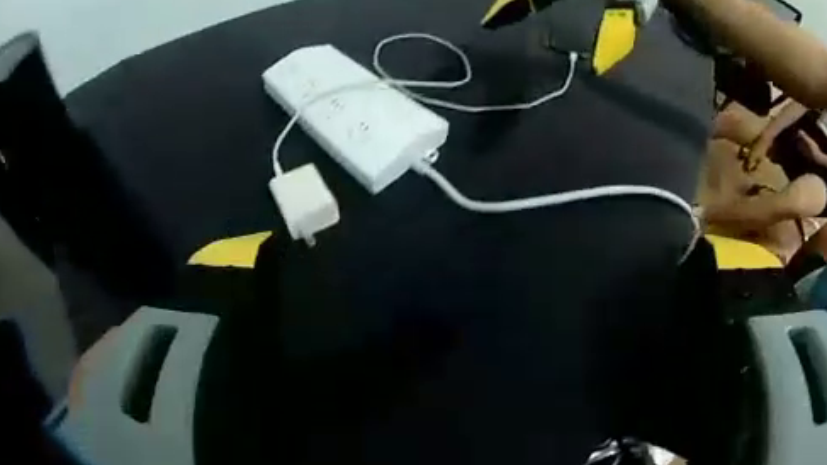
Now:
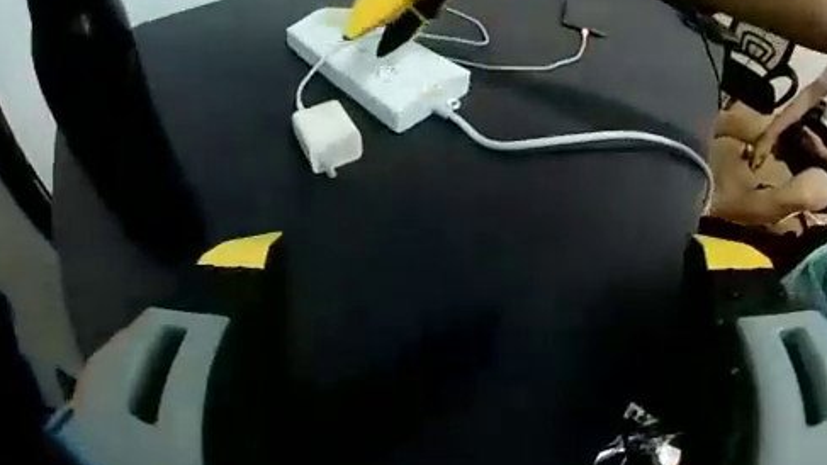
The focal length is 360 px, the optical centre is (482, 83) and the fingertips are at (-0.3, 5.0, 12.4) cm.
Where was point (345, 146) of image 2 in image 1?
[322, 214]
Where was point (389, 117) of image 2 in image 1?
[366, 179]
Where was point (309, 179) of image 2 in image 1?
[287, 242]
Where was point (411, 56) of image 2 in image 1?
[389, 109]
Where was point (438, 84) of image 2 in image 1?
[416, 139]
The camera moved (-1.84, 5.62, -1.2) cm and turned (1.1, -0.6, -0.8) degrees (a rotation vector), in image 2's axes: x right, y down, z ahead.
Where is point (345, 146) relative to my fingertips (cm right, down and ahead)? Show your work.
Same point in image 1: (322, 214)
Lens distortion: too large to triangulate
Depth: about 25.5 cm
Right of the camera: about -10.4 cm
Down from the camera: about 4.8 cm
From the fingertips = (right, down, depth) - fingertips = (-10.4, 4.8, 25.5) - (-0.3, 5.0, 12.4) = (-10.1, -0.2, 13.1) cm
Would the fingertips close on that exact spot? no
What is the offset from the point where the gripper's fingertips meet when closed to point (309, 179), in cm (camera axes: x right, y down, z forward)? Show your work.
Same point in image 1: (287, 242)
Lens distortion: too large to triangulate
Depth: about 24.2 cm
Right of the camera: about -13.0 cm
Down from the camera: about 7.2 cm
From the fingertips = (right, down, depth) - fingertips = (-13.0, 7.2, 24.2) - (-0.3, 5.0, 12.4) = (-12.7, 2.2, 11.8) cm
Would the fingertips close on that exact spot? no
